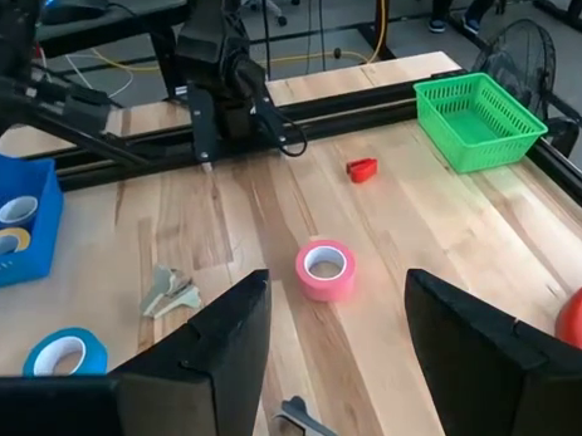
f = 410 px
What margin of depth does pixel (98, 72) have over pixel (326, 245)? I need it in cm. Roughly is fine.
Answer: 212 cm.
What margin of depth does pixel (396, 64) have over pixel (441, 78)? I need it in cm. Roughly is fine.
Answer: 10 cm.
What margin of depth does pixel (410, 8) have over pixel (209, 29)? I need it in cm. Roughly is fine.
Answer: 253 cm.
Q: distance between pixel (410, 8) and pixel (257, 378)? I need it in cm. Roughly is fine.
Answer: 344 cm.
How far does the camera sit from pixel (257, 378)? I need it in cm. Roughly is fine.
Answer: 9 cm.
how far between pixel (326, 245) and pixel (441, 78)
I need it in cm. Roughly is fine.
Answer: 38 cm.
